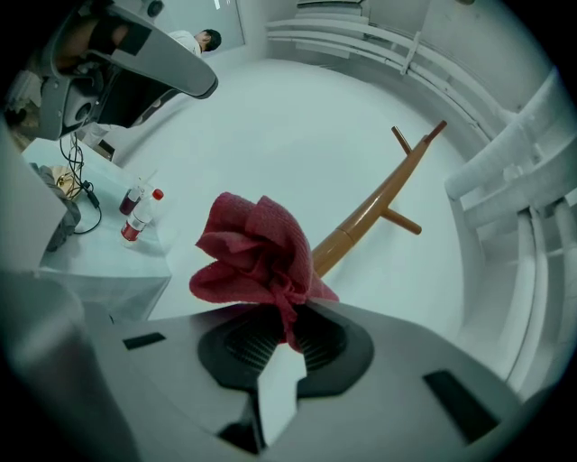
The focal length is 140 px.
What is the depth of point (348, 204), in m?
0.43
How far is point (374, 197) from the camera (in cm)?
18.0
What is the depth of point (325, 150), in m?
0.49
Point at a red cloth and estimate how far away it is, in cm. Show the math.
Position in the image: (259, 245)
Endpoints: (248, 302), (293, 217)
Apparent size = √((293 − 248)² + (302 − 217)²) = 96 px
True size ≈ 6.7 cm
Depth = focal length × true size ÷ apparent size = 140 × 6.7 ÷ 96 = 9.8 cm
